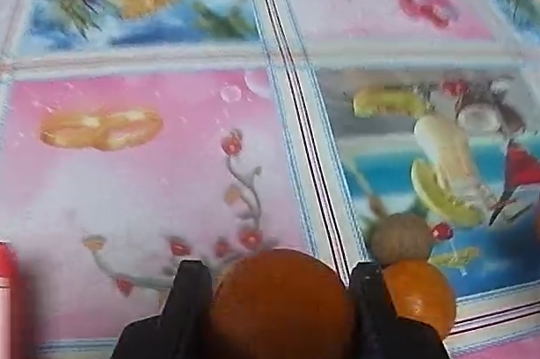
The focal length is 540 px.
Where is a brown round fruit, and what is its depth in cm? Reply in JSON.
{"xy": [278, 336], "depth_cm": 9.7}
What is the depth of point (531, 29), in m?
0.33
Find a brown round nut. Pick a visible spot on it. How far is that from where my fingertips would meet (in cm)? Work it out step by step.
Where the fingertips would meet: at (279, 277), depth ~ 13.1 cm
Brown round nut: at (400, 237), depth ~ 19.0 cm
Ahead = object depth - fingertip depth = 19.0 - 13.1 = 5.9 cm
Right of the fingertips ~ 4.4 cm
Down from the fingertips ~ 0.2 cm
Distance = sqrt(ahead**2 + right**2 + down**2) = sqrt(5.9**2 + 4.4**2 + 0.2**2) = 7.4 cm
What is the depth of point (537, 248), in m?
0.22
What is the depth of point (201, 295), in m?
0.11
